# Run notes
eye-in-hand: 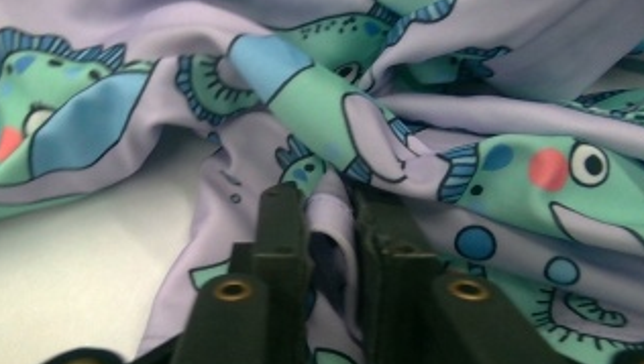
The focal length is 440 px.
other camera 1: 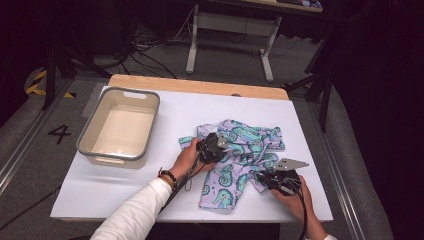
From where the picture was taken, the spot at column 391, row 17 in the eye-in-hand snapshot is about 4.1in away.
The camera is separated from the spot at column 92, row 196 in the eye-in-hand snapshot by 4.6in.
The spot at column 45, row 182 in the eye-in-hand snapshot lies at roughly 3.9in from the camera.
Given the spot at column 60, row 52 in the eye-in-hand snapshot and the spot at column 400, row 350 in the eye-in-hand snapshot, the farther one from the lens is the spot at column 60, row 52 in the eye-in-hand snapshot.
